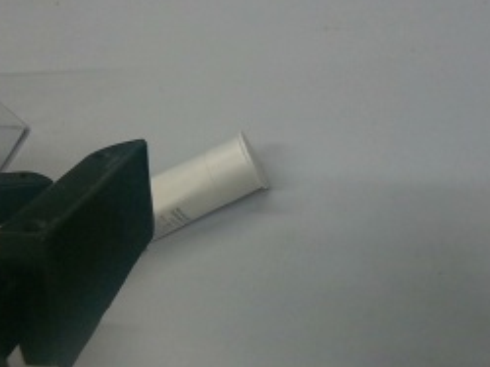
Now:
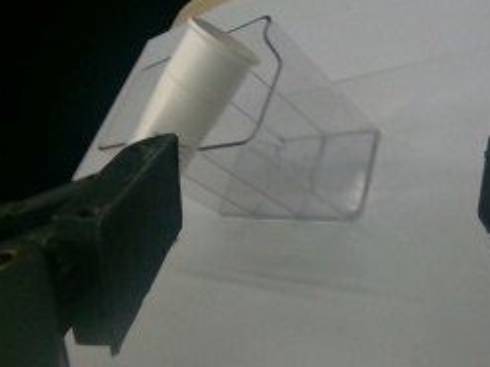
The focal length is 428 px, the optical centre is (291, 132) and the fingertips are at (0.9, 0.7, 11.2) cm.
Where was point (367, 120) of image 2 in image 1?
[16, 117]
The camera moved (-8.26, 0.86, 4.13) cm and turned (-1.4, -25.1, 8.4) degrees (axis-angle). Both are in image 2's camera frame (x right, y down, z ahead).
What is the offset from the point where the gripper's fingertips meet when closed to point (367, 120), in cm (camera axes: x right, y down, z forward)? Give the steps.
In image 1: (16, 117)
Lens distortion: small
Without the rotation = (16, 117) rotated by (1.4, 25.1, -8.4) degrees = (233, 131)
Shift in x = 233 - 367 = -134 px
Pixels from centre = 233 - 291 = -58 px
Depth = (focal length * move right - pixels from centre * move ahead) / shift = (428 * (-8.26) - (-58) * 4.13) / (-134) = (-3535.28 - (-239.54)) / (-134) = -3295.74 / (-134) = 24.6 cm
Right of the camera = (x - centre x) * depth / focal length = (367 - 291) * 24.6 / 428 = 4.4 cm
Down from the camera = (y - centre y) * depth / focal length = (120 - 132) * 24.6 / 428 = -0.7 cm
From the fingertips = (right, down, depth) - fingertips = (4.4, -0.7, 24.6) - (0.9, 0.7, 11.2) = (3.5, -1.4, 13.4) cm
Is that point where the fingertips would close? no
